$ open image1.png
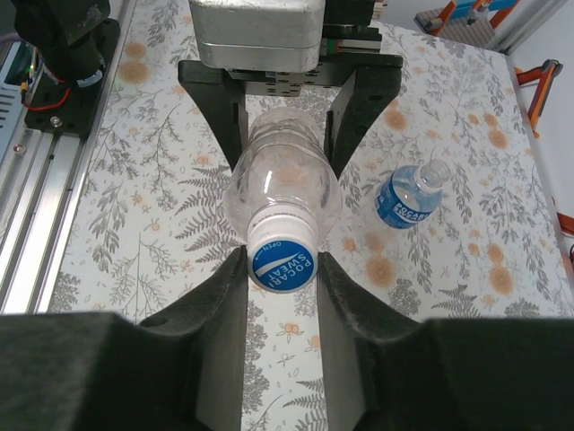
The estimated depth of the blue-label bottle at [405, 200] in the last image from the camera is 15 in.
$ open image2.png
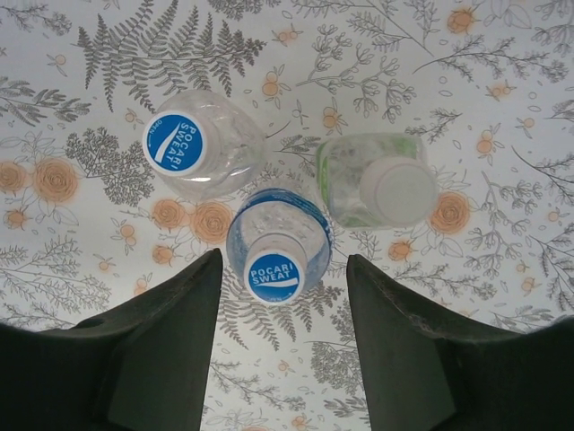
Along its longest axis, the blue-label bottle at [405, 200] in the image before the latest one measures 4 in.
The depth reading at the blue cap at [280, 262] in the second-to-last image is 5 in.
